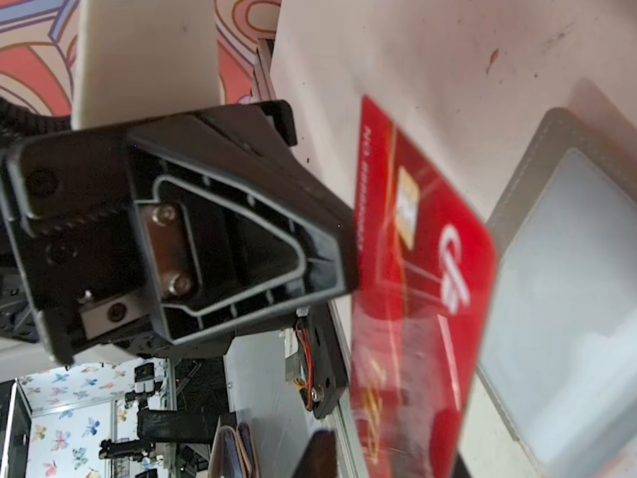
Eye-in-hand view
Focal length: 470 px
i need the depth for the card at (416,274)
3 in.
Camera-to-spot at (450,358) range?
3 in.
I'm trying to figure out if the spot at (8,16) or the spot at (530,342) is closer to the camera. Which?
The spot at (530,342).
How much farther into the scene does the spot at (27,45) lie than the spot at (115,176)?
16 in.
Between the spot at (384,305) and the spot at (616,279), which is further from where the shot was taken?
The spot at (616,279).
